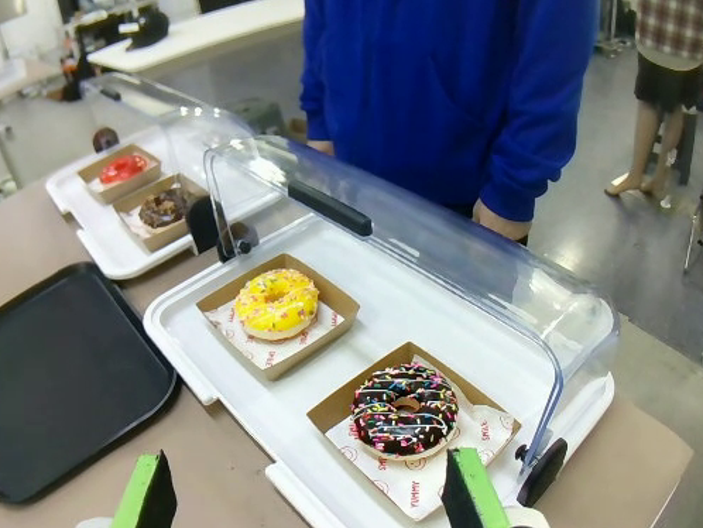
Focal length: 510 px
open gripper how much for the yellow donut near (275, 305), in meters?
about 0.088 m
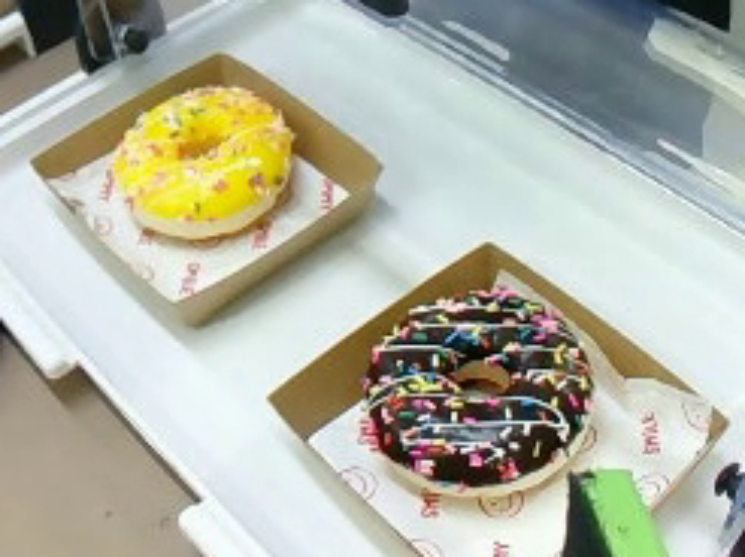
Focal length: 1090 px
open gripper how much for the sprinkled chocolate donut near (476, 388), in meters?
about 0.090 m
